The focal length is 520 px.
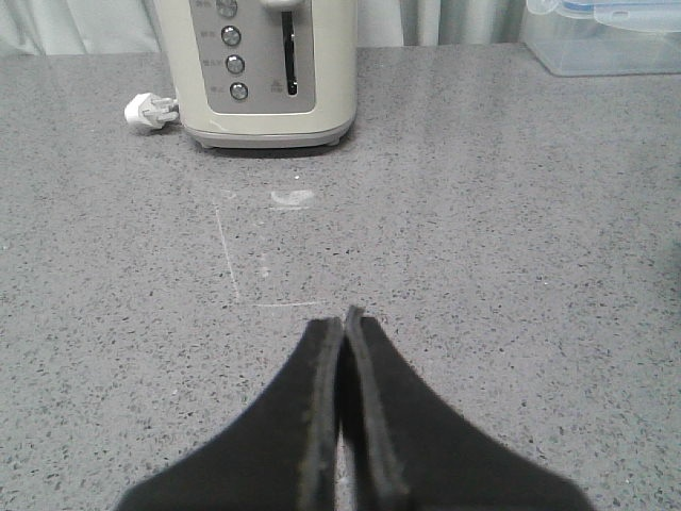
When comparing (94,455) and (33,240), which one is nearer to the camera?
(94,455)

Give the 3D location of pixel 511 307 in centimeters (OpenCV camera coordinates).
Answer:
(10.1, 4.5, 31.2)

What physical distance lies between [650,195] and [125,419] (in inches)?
15.15

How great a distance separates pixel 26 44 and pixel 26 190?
312mm

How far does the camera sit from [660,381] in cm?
27.1

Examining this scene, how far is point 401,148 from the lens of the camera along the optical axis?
1.492 feet

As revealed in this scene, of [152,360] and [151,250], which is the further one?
[151,250]

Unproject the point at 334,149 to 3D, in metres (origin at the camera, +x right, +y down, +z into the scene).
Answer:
(-0.006, -0.072, 0.455)

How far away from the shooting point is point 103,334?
30.0 centimetres

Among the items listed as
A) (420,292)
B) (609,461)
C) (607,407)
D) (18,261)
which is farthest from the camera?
(18,261)

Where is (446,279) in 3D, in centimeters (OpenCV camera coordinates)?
(6.6, 3.0, 33.0)

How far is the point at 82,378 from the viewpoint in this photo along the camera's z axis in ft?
0.909

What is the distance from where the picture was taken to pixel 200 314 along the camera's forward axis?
310mm

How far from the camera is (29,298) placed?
0.322 metres

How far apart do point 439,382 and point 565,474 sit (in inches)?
2.69

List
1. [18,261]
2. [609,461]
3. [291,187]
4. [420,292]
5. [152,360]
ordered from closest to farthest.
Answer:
[609,461] < [152,360] < [420,292] < [18,261] < [291,187]

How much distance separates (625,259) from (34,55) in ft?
2.168

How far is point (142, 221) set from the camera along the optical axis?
37.9cm

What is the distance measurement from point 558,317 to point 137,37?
1.834 feet

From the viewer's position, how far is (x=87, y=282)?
332 mm

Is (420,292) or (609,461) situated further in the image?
(420,292)

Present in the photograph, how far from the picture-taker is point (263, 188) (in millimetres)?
409

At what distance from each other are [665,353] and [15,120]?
56.0 centimetres
